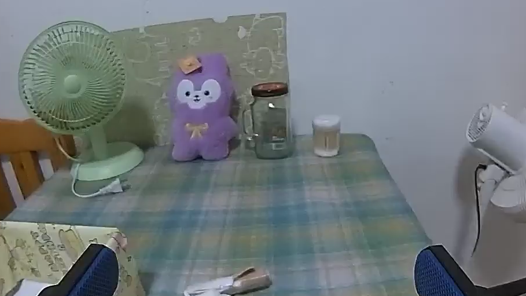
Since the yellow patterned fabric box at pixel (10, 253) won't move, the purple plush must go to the left in the image to meet it.
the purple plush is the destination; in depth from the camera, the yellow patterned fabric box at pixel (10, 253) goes farther
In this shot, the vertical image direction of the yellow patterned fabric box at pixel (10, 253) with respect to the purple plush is down.
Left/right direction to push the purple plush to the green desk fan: left.
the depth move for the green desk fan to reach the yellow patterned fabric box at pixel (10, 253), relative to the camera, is closer
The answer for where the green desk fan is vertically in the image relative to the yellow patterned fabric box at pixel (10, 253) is up.
